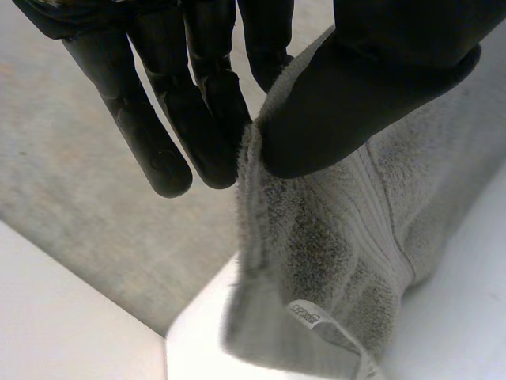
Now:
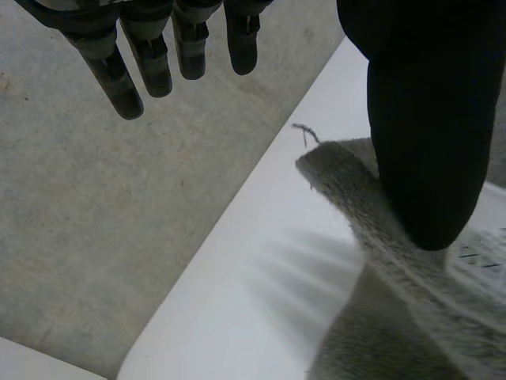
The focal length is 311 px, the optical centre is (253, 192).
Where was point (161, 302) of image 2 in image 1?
[205, 285]
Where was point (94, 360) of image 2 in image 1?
[151, 319]
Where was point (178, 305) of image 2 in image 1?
[221, 290]
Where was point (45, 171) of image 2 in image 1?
[139, 174]
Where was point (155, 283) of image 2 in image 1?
[203, 270]
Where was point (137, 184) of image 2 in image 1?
[201, 192]
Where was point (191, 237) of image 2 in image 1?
[236, 238]
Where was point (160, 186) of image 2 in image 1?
[219, 195]
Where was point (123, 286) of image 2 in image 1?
[180, 268]
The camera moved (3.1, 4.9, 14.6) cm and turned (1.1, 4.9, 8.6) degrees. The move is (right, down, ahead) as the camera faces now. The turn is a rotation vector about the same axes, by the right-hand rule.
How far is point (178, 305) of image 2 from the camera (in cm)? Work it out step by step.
In image 1: (221, 290)
Lens distortion: small
Without the rotation = (221, 290) rotated by (-1.1, -4.9, -8.6) degrees = (209, 303)
Disparity in x = 209 - 178 = 31 px
Pixels from centre = 209 - 253 = -44 px
Depth = (focal length * move right - pixels from centre * move ahead) / disparity = (311 * 3.1 - (-44) * 14.6) / 31 = (964.1 - (-642.4)) / 31 = 1606.5 / 31 = 51.8 cm
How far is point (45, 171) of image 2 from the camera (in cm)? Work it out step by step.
In image 1: (139, 174)
Lens distortion: small
Without the rotation = (139, 174) rotated by (-1.1, -4.9, -8.6) degrees = (107, 199)
Disparity in x = 107 - 45 = 62 px
Pixels from centre = 107 - 253 = -146 px
Depth = (focal length * move right - pixels from centre * move ahead) / disparity = (311 * 3.1 - (-146) * 14.6) / 62 = (964.1 - (-2131.6)) / 62 = 3095.7 / 62 = 49.9 cm
